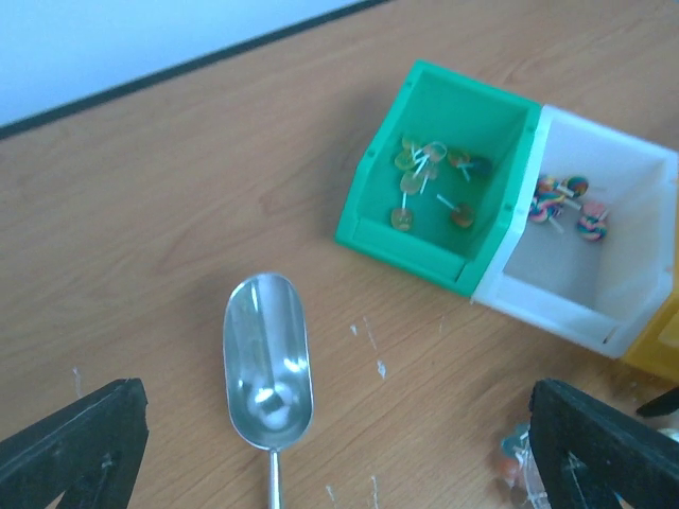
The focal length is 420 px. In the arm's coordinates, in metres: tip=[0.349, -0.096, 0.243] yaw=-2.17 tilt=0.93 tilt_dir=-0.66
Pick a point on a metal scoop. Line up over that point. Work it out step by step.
Metal scoop: at (270, 392)
Going straight down, the gripper lands at: (314, 456)
Gap right in the picture ≈ -0.033 m
Gap up in the picture ≈ 0.041 m
Picture right, in the arm's axes = (cos(yaw), sin(yaw)) = (cos(-2.17), sin(-2.17)) = (-0.564, -0.826)
Picture up, in the arm's axes = (-sin(yaw), cos(yaw)) = (0.826, -0.564)
Move = gap right * picture right + gap up * picture up = -0.033 * (-0.564, -0.826) + 0.041 * (0.826, -0.564) = (0.052, 0.004) m
New position = tip + move = (0.349, -0.096) + (0.052, 0.004) = (0.401, -0.092) m
Length of the move = sqrt(0.052^2 + 0.004^2) = 0.052 m
Lined up already (within 0.02 m)? 0.052 >= 0.02, so no
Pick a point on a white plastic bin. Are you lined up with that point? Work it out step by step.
White plastic bin: at (592, 294)
Going straight down, the gripper lands at: (314, 456)
Gap right in the picture ≈ 0.247 m
Gap up in the picture ≈ 0.131 m
Picture right, in the arm's axes = (cos(yaw), sin(yaw)) = (cos(-2.17), sin(-2.17)) = (-0.564, -0.826)
Picture up, in the arm's axes = (-sin(yaw), cos(yaw)) = (0.826, -0.564)
Move = gap right * picture right + gap up * picture up = 0.247 * (-0.564, -0.826) + 0.131 * (0.826, -0.564) = (-0.031, -0.278) m
New position = tip + move = (0.349, -0.096) + (-0.031, -0.278) = (0.318, -0.374) m
Length of the move = sqrt((-0.031)^2 + (-0.278)^2) = 0.280 m
Lined up (within 0.02 m)? 0.280 >= 0.02, so no
